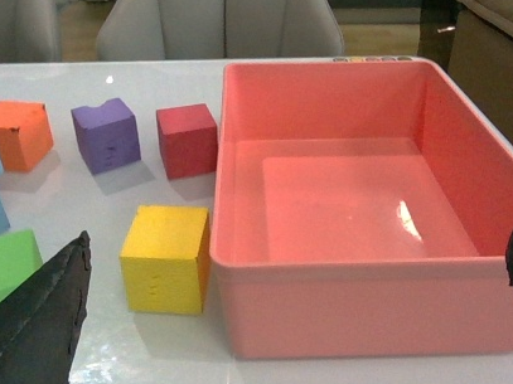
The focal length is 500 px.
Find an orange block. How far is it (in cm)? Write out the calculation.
Location: (19, 125)
Edges: (10, 101), (35, 165)
Span in pixels = sqrt((35 - 10)^2 + (165 - 101)^2) = 69 px
True span ≈ 8.4 cm
Distance = focal length * true span / span in pixels = 500 * 8.4 / 69 = 60.9 cm
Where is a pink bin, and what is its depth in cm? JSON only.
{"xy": [372, 200], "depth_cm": 52.8}
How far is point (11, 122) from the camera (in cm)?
56.4
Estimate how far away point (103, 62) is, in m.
0.92
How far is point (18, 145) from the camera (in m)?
0.56
